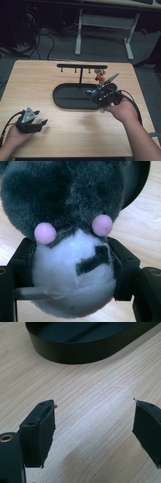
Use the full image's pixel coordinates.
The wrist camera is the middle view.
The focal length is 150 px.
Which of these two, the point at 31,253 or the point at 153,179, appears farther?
the point at 153,179

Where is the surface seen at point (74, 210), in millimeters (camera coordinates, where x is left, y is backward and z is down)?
(3, -71, -15)

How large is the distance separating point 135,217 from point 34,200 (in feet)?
0.675

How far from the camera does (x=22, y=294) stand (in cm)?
6.7

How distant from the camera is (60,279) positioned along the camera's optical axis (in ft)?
0.237

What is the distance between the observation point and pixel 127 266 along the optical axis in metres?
0.079

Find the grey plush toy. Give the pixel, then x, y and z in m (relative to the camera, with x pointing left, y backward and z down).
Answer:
[66, 228], at (0.007, -0.073, -0.007)

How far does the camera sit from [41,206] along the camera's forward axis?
0.068m

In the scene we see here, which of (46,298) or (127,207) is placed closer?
(46,298)

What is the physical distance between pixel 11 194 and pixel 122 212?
20.1 cm

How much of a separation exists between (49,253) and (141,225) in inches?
7.99

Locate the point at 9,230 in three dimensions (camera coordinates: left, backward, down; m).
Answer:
(0.116, -0.224, -0.018)

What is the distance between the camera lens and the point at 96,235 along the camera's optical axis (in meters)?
0.077

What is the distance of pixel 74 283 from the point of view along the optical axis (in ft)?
0.236

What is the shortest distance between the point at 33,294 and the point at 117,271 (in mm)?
46

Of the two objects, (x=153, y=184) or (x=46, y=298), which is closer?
(x=46, y=298)

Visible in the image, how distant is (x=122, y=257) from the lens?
82 mm

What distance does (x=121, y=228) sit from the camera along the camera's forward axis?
24.1cm
